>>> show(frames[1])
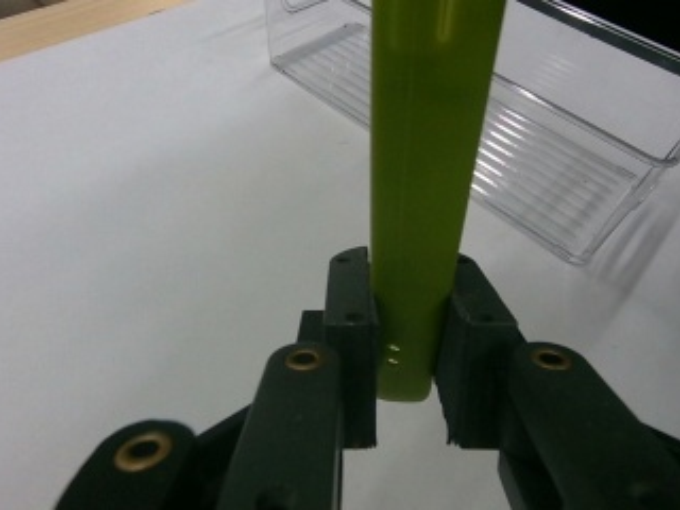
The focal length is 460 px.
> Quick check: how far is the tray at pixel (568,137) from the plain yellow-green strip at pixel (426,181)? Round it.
Approximately 29 centimetres
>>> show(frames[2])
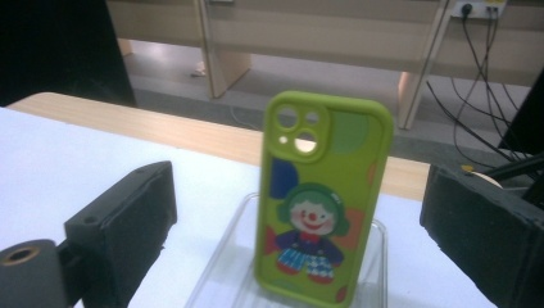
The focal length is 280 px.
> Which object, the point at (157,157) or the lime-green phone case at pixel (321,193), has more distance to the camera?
The point at (157,157)
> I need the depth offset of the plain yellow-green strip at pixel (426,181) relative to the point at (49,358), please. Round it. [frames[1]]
Approximately -13 centimetres
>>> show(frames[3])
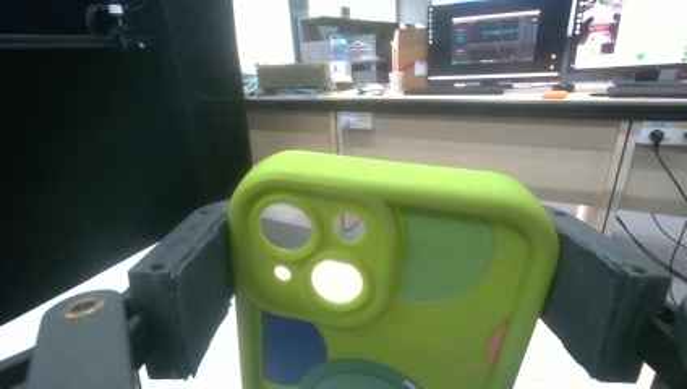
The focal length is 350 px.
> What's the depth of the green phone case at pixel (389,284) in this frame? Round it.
Approximately 9 centimetres
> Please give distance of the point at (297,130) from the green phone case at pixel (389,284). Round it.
Approximately 186 centimetres
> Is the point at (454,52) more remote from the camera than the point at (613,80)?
Yes
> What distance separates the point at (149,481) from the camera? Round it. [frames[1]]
Approximately 5 centimetres
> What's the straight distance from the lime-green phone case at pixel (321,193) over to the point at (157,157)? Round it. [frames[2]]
Approximately 26 centimetres
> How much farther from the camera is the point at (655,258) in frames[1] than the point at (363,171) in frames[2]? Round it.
9 centimetres
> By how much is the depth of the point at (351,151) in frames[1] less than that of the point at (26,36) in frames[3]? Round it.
72 centimetres
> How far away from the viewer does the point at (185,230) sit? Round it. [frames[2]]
Approximately 27 centimetres
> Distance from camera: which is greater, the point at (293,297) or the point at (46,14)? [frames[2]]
The point at (46,14)
